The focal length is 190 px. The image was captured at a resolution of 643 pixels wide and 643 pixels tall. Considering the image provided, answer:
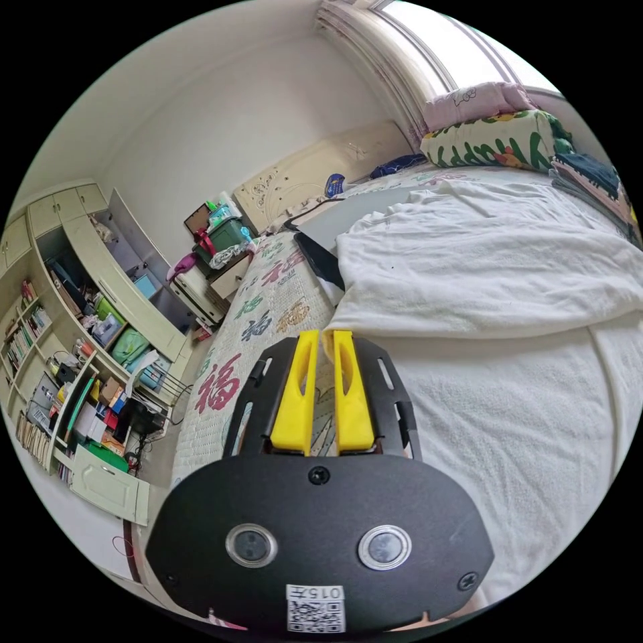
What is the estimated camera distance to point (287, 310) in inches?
16.52

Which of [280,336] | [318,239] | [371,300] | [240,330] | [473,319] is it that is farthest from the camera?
[318,239]

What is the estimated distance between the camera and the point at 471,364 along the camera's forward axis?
5.54 inches

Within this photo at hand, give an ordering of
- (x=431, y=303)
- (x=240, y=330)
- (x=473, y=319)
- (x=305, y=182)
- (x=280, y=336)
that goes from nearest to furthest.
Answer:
1. (x=473, y=319)
2. (x=431, y=303)
3. (x=280, y=336)
4. (x=240, y=330)
5. (x=305, y=182)

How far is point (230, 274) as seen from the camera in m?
1.76

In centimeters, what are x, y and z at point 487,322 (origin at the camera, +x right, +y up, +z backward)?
(15.0, 0.6, -13.5)

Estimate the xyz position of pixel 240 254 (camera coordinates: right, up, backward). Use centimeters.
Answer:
(-88.3, 78.3, -176.7)

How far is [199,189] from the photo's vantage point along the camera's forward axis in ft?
5.67

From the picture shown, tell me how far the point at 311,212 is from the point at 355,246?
154.9 cm

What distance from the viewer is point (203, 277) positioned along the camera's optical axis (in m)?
2.03

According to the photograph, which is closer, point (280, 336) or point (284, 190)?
point (280, 336)

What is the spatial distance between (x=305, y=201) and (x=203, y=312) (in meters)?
1.86

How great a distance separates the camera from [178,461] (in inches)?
9.27

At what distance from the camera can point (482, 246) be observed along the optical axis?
0.18 meters

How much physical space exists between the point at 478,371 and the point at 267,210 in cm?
254.3

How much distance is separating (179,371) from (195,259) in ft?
4.79

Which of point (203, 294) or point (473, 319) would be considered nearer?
point (473, 319)

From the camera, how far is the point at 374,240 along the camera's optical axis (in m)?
0.36

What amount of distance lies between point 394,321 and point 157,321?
2.94m

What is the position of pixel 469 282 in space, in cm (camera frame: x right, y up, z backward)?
(16.2, 5.3, -17.2)

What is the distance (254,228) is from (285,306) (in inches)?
87.03

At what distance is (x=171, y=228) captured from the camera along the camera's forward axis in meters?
1.85

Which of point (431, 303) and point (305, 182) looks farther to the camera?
point (305, 182)
